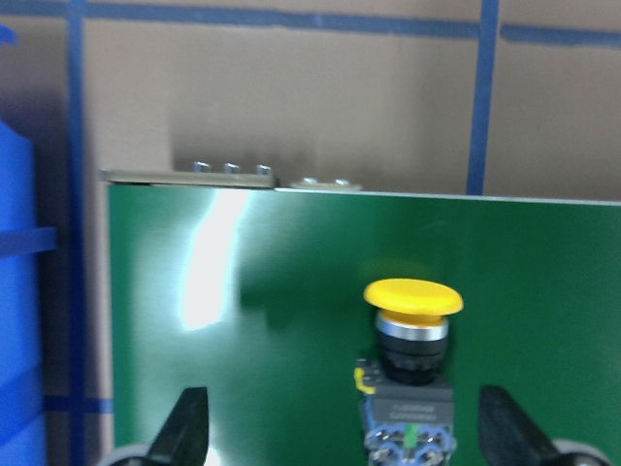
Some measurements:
What's the physical length of the yellow cap seen at (412,301)? Report lengths in cm.
Maybe 4.8 centimetres.

